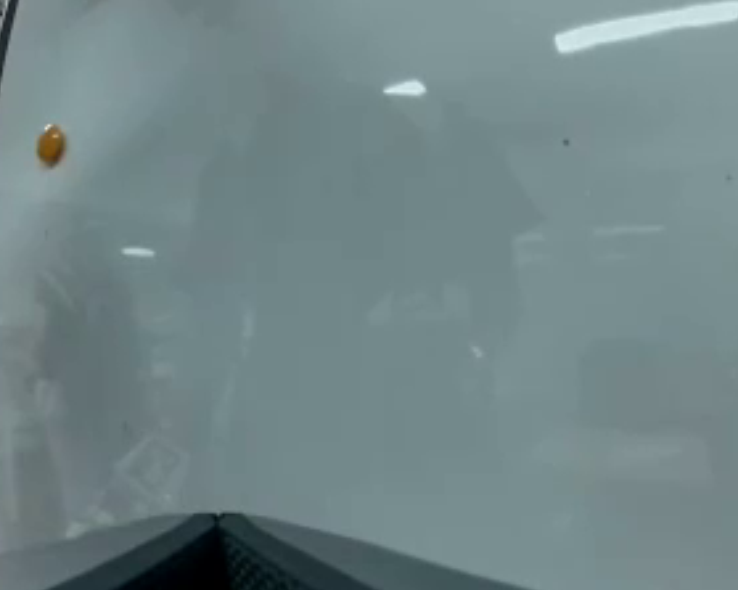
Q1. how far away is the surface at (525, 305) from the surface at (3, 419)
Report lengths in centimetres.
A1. 39.2 centimetres

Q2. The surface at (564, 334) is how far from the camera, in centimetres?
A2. 18.4 centimetres

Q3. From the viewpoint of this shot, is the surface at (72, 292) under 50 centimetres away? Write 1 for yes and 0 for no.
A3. 1

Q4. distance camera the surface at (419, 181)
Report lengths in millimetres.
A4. 198 millimetres

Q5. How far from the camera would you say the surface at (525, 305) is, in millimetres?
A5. 187 millimetres

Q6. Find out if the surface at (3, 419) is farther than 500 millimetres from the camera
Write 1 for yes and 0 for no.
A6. 0

